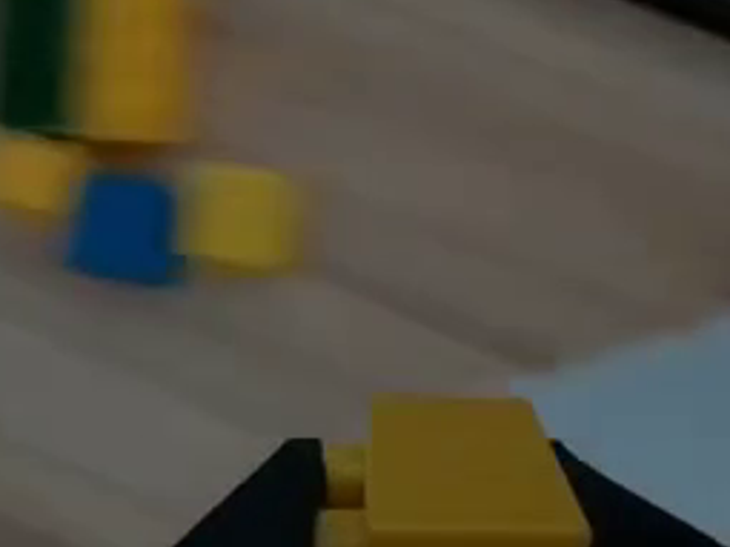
the small yellow block seen at (241, 210) z-depth: 28.7 cm
width of the small yellow block seen at (241, 210) in scene: 3.7 cm
the blue block seen at (118, 250) est. width: 3.0 cm
the blue block seen at (118, 250) depth from viewpoint: 28.7 cm
